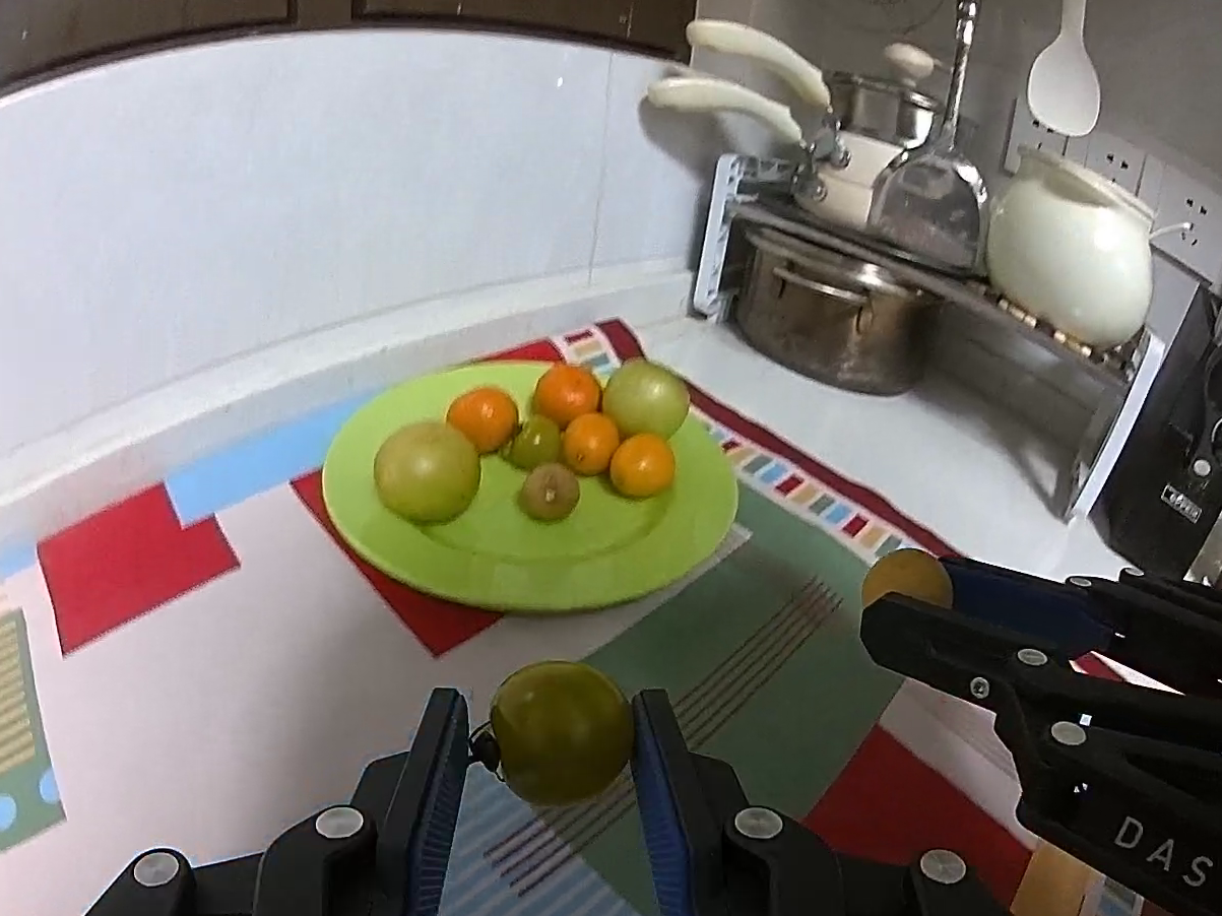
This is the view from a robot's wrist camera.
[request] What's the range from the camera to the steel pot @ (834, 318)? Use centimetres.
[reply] The depth is 44.5 cm.
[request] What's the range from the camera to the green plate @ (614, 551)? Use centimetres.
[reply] The depth is 29.5 cm.
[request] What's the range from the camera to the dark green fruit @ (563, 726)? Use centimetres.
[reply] The depth is 10.5 cm.
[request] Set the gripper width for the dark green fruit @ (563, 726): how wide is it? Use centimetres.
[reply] My estimate is 2.5 cm.
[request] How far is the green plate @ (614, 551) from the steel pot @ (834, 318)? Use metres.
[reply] It comes to 0.313 m.
